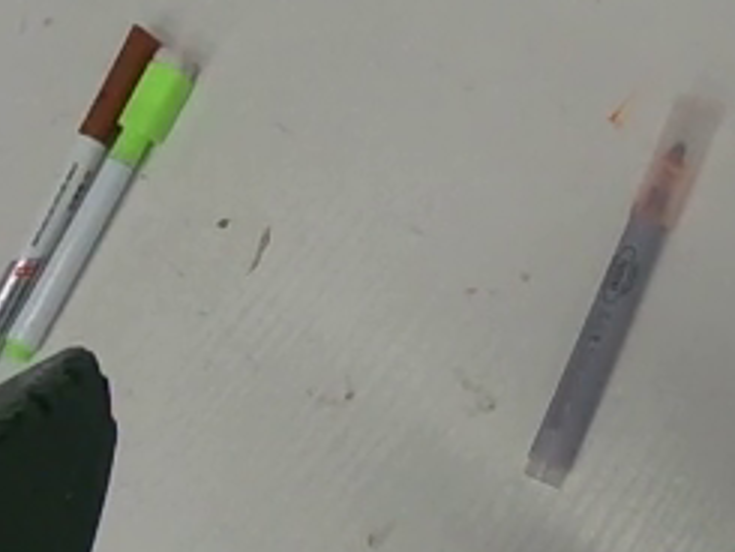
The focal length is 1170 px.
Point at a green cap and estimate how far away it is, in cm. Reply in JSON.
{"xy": [166, 88], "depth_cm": 38.3}
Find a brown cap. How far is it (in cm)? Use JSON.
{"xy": [106, 112], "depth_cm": 38.7}
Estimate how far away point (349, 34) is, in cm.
38.6
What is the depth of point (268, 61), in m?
0.390
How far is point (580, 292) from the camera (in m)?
0.341
